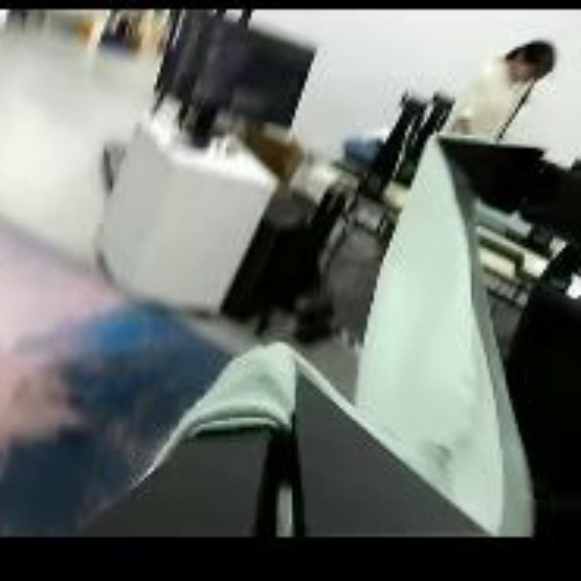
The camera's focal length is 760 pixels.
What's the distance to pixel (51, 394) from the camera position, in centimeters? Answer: About 101.4 cm
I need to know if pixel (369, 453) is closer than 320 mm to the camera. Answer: Yes
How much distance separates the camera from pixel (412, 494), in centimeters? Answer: About 11.7 cm
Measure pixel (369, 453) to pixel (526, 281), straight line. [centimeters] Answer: About 264.3 cm
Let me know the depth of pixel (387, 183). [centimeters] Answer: About 303.3 cm
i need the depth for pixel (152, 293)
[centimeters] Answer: About 291.0 cm
